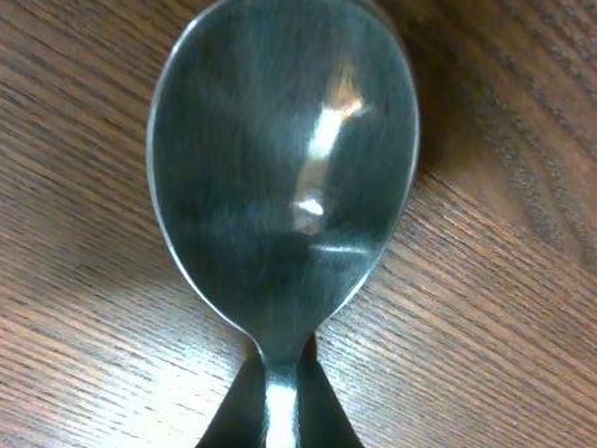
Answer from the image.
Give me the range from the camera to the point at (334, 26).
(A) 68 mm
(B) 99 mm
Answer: (A) 68 mm
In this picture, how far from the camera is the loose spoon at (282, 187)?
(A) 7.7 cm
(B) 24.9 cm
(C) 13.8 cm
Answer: (A) 7.7 cm
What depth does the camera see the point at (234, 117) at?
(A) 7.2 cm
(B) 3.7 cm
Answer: (A) 7.2 cm
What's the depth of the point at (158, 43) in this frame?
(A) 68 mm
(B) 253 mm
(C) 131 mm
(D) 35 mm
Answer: (A) 68 mm
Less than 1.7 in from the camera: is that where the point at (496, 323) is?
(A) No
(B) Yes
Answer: (A) No
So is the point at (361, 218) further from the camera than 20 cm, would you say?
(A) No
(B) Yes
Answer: (A) No
